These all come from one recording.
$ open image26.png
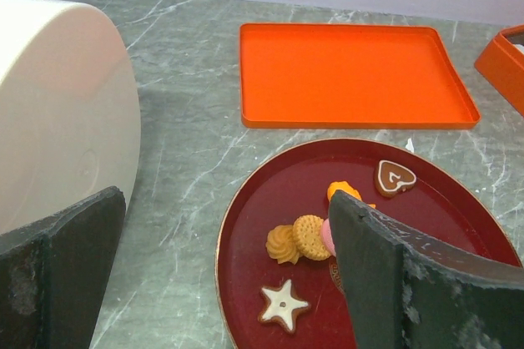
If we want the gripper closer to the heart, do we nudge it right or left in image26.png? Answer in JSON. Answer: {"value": "right"}
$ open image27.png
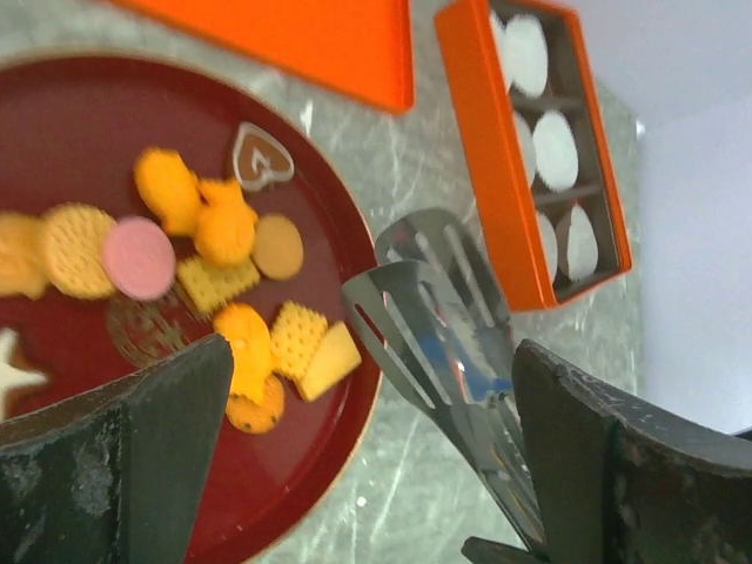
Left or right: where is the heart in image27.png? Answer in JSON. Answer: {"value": "left"}
